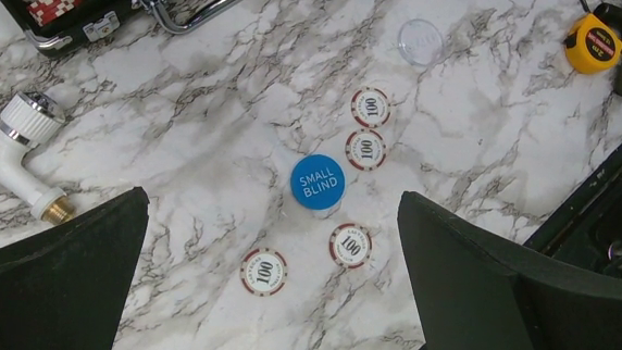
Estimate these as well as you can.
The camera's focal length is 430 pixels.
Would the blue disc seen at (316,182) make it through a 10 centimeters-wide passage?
yes
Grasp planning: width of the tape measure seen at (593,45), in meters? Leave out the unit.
0.060
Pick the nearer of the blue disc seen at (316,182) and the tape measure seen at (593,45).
blue disc
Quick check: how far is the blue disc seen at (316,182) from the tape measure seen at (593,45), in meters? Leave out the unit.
0.353
